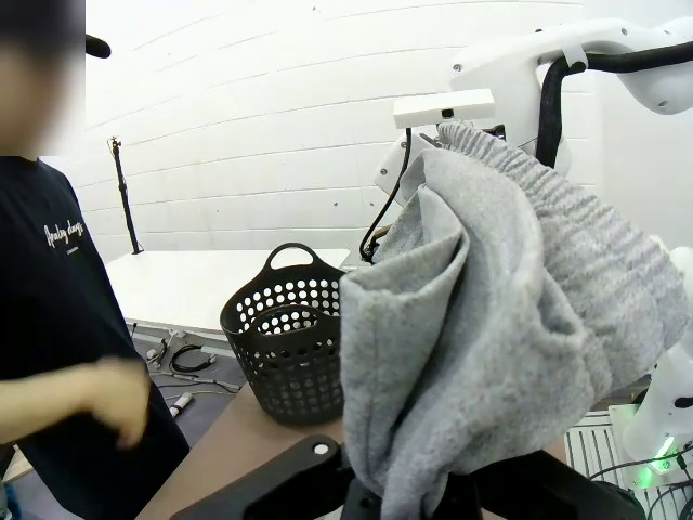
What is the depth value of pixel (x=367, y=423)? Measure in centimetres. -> Somewhere near 7.8 centimetres.
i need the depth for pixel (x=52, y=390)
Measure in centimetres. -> Around 36.0 centimetres.
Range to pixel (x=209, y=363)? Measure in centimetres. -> I'd estimate 226.4 centimetres.
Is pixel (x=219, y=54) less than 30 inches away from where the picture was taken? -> no
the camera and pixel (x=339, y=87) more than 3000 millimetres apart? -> no
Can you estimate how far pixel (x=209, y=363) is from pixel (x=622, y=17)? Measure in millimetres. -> Estimated: 2869 millimetres.
